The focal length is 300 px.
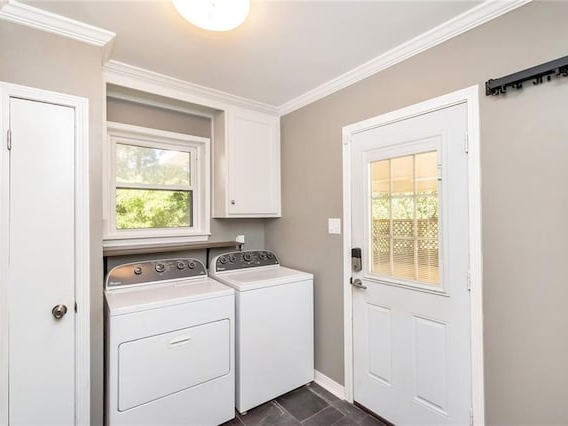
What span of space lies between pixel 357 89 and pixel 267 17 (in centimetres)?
89

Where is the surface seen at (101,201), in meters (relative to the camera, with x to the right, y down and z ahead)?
(-1.10, -0.07, 1.81)

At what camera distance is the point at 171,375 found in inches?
72.2

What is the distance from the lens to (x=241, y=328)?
6.89 feet

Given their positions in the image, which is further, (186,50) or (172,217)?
(172,217)

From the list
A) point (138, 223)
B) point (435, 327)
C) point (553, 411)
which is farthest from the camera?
point (138, 223)

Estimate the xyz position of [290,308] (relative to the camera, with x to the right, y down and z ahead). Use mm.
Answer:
(53, 761, 2351)

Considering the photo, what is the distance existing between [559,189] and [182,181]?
2663mm

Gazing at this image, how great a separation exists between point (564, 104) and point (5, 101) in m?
2.64

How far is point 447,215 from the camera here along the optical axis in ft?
5.46

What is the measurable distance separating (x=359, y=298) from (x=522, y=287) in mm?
1018

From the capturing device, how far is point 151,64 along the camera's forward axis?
6.81 feet

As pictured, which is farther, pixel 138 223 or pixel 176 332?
pixel 138 223

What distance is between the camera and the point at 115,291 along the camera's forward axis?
2036mm

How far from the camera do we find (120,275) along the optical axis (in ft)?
6.87

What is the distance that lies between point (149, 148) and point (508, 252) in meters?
2.68

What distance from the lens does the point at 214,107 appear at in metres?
2.57

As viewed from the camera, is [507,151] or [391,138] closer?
[507,151]

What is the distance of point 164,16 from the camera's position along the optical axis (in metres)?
1.58

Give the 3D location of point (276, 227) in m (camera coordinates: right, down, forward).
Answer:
(-0.07, 0.15, 2.99)

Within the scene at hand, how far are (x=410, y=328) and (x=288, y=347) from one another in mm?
961

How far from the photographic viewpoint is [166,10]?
1.53m

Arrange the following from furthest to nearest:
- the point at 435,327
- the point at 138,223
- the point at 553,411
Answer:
1. the point at 138,223
2. the point at 435,327
3. the point at 553,411
